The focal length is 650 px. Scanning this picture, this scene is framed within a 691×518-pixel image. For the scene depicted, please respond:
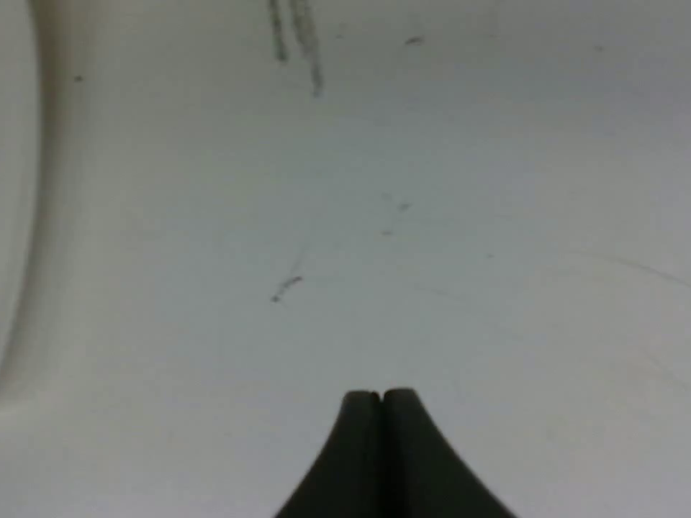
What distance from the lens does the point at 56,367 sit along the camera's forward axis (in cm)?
31.4

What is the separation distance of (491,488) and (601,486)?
4.2 cm

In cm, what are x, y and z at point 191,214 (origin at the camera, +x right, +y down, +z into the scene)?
(-7.1, -2.1, 30.5)

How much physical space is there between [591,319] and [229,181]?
169 mm

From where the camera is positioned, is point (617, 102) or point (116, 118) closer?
point (617, 102)

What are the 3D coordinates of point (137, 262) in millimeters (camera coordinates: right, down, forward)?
(-98, 2, 309)

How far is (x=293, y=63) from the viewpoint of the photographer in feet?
0.99

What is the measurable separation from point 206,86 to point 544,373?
0.652ft

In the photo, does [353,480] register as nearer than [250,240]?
Yes

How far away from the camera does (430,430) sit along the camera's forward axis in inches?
3.84

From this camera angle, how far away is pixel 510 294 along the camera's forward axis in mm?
270

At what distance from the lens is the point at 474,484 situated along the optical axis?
0.08m

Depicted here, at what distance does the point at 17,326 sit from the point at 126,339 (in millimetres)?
55

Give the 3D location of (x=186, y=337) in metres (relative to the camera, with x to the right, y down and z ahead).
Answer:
(-0.073, 0.036, 0.301)

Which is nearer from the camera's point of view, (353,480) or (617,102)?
(353,480)

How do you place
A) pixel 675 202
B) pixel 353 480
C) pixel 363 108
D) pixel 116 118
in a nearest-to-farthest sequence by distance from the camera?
pixel 353 480 < pixel 675 202 < pixel 363 108 < pixel 116 118

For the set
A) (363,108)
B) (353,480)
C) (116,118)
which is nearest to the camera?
(353,480)

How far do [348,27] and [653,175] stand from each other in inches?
5.72

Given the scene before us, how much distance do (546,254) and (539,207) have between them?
20 mm

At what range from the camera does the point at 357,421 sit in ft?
0.33

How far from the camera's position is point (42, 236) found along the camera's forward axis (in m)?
0.32

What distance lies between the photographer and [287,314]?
0.29 m

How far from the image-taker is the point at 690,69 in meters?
0.26
